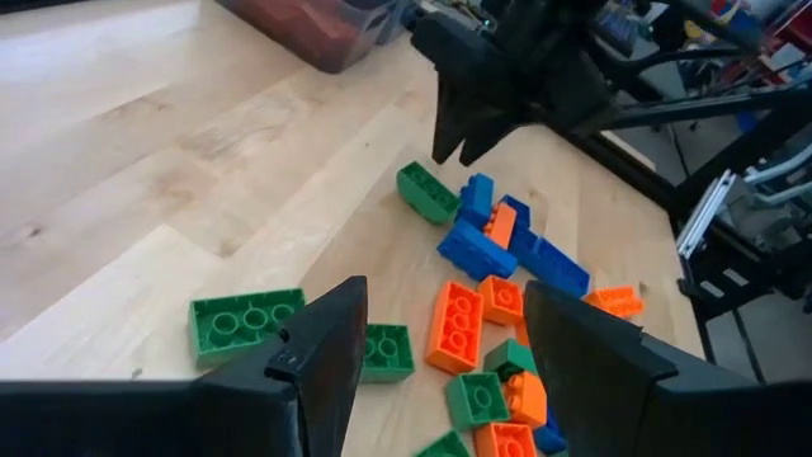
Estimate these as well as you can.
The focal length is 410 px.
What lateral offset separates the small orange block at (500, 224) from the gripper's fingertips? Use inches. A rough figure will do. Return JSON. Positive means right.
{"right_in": 3}

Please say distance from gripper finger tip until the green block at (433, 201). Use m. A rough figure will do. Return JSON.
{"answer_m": 0.28}

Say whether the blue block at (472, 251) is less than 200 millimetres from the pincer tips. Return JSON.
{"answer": false}

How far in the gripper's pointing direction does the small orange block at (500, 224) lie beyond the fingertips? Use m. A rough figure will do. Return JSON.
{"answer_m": 0.28}

